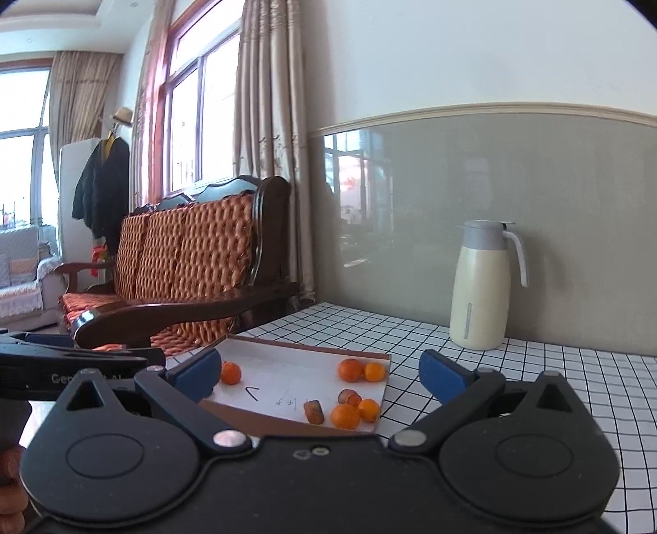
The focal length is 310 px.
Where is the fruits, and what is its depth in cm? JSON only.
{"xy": [349, 415], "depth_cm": 36.7}
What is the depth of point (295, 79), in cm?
85.7
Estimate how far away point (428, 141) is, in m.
0.708
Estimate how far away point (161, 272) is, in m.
1.270
